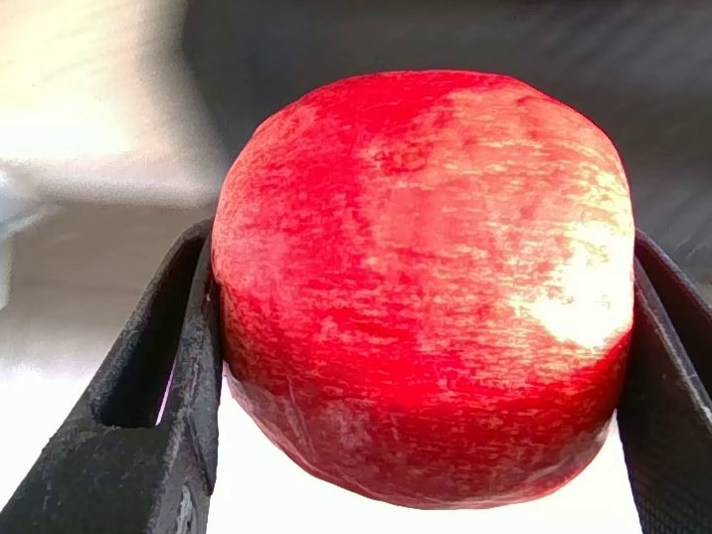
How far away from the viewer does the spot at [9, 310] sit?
46.4 inches
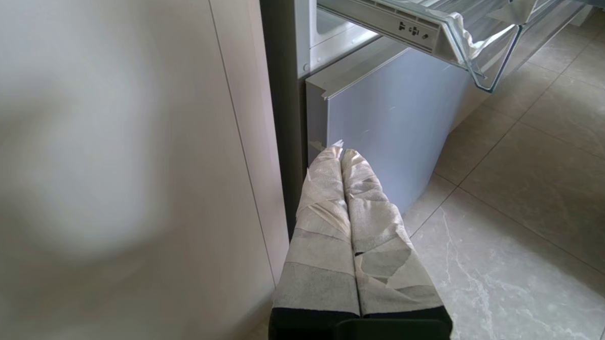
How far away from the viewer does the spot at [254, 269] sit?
31.4 inches
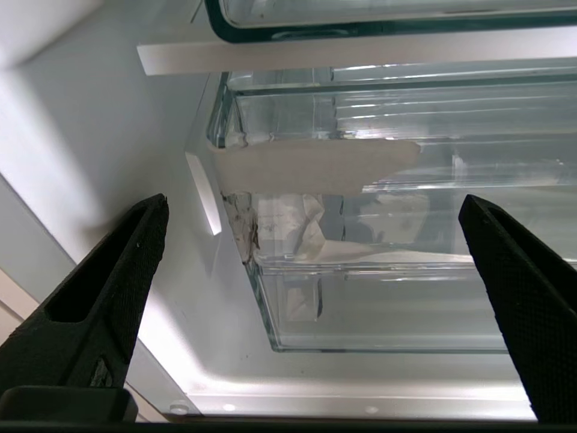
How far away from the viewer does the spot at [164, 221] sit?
5.1 inches
